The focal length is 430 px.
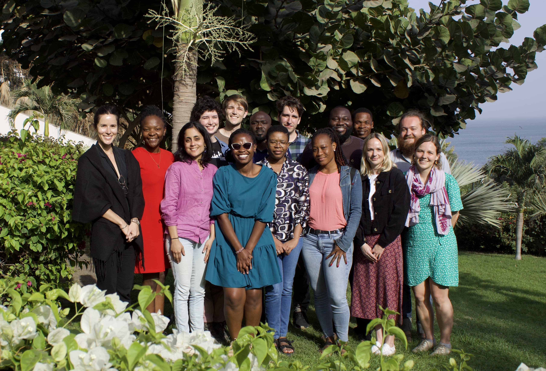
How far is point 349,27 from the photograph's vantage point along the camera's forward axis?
556 centimetres

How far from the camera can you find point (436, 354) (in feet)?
13.1

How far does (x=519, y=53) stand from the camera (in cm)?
514

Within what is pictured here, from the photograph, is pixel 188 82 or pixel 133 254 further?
pixel 188 82

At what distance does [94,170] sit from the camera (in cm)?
366

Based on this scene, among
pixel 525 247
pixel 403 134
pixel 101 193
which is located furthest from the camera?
pixel 525 247

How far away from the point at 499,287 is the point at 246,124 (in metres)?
6.57

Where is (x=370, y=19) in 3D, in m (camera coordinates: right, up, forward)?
(1.18, 2.02, 5.20)

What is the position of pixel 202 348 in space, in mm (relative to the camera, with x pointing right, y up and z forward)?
(-208, -484, 1271)

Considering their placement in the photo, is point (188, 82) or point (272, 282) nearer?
point (272, 282)

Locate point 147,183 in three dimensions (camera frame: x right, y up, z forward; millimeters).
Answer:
(-1157, 22, 3949)

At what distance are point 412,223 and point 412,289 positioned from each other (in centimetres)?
83

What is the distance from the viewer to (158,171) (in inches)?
157

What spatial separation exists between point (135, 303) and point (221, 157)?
117 inches

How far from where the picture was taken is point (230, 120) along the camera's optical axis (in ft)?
15.2

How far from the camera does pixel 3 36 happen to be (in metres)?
5.24

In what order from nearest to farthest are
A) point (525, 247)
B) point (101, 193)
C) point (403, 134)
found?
point (101, 193) → point (403, 134) → point (525, 247)

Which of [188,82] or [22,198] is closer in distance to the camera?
[22,198]

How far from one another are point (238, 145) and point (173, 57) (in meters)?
2.25

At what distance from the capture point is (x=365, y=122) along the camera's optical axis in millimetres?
5129

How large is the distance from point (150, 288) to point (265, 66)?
13.4 feet

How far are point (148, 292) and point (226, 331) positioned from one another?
3524 millimetres

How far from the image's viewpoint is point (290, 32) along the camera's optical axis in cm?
498
